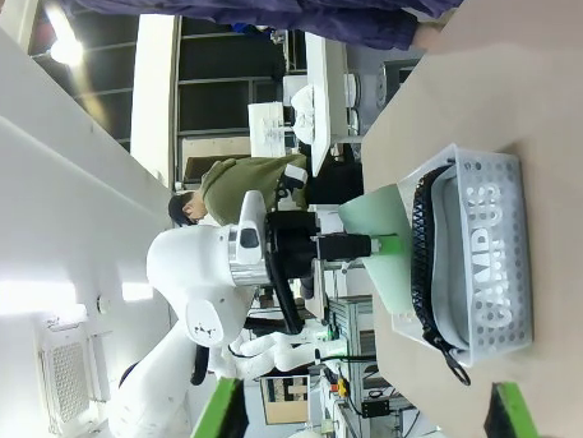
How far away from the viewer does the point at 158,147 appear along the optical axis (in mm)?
5475

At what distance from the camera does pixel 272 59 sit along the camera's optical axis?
5792mm

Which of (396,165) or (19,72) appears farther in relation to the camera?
(19,72)

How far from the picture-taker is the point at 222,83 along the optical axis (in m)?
5.82

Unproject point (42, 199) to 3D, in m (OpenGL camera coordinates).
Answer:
(-1.661, 0.147, -2.772)

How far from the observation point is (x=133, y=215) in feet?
15.09

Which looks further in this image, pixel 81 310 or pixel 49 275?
pixel 81 310

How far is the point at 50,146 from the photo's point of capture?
285.9 cm

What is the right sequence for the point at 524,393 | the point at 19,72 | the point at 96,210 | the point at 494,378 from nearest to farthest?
the point at 524,393 < the point at 494,378 < the point at 19,72 < the point at 96,210

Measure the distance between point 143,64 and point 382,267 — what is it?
560.2cm

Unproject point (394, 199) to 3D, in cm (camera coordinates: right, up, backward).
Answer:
(13.3, 2.5, -58.4)

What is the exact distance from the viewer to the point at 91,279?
3447 millimetres

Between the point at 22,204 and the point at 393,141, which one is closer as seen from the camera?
the point at 393,141

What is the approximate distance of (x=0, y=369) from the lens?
6.791 feet

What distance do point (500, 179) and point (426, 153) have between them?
0.932 ft

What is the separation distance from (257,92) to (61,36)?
258.0cm

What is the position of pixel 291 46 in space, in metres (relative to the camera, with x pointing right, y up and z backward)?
(-0.032, 2.196, -5.612)

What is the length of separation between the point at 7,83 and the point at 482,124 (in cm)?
267.7

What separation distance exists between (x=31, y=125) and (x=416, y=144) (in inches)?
105.19

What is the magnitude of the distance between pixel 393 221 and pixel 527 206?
0.647ft

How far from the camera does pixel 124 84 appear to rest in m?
5.33

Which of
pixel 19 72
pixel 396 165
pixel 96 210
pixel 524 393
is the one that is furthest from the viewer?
pixel 96 210

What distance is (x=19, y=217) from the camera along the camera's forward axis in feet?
8.11
